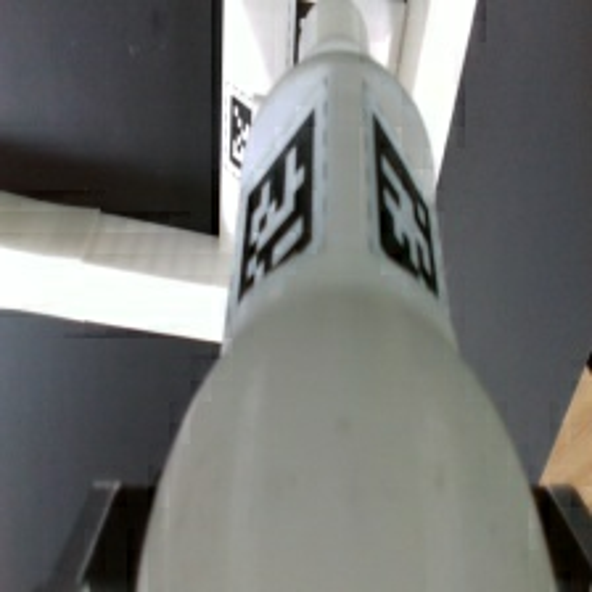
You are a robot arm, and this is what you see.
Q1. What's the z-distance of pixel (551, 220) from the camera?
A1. Looking through the camera, pixel (551, 220) is about 0.254 metres away.

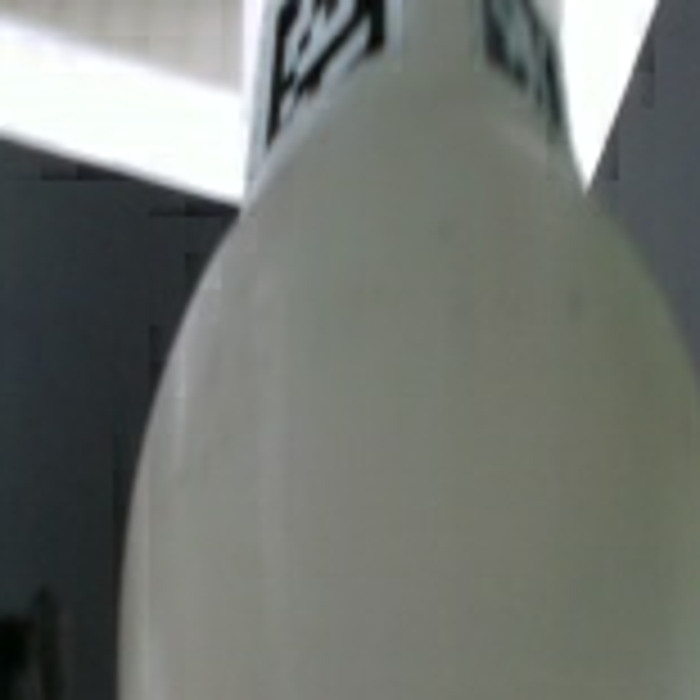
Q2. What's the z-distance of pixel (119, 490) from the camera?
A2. Looking through the camera, pixel (119, 490) is about 0.292 metres away.

